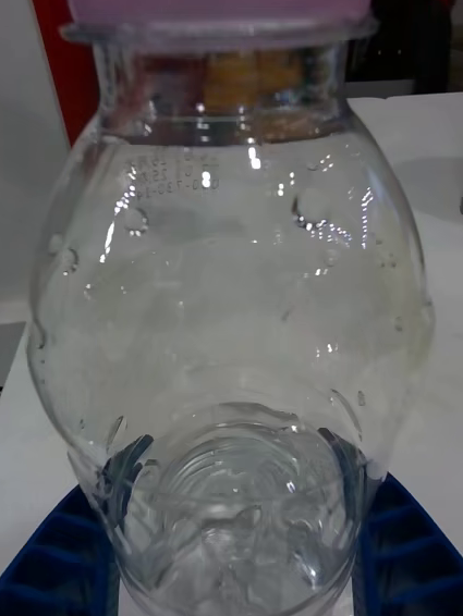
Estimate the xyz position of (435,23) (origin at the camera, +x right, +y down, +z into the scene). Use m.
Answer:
(0.633, -0.886, 1.344)

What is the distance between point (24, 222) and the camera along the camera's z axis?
3.430ft

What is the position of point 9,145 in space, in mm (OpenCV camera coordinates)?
(-485, -356, 938)

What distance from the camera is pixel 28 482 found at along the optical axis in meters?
0.217

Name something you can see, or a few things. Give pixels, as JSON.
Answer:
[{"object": "plastic bottle", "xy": [230, 297]}]

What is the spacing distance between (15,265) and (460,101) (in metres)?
1.093

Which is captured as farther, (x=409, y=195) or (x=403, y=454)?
(x=409, y=195)

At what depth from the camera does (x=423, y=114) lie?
0.806 meters

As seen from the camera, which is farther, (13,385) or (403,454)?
(13,385)

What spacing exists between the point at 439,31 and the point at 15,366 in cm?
161.5

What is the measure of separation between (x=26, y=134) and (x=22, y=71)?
0.122m

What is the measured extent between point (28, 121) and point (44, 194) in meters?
0.162

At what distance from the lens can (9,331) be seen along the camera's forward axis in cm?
110.2

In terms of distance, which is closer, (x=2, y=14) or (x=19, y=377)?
(x=19, y=377)

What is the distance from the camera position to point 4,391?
26.6cm

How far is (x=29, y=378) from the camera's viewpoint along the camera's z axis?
10.56 inches

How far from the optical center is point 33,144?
946mm

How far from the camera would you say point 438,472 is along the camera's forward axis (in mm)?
217
